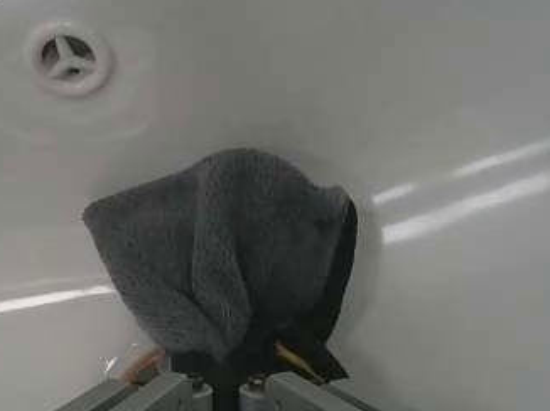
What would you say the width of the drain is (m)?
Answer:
~0.027 m
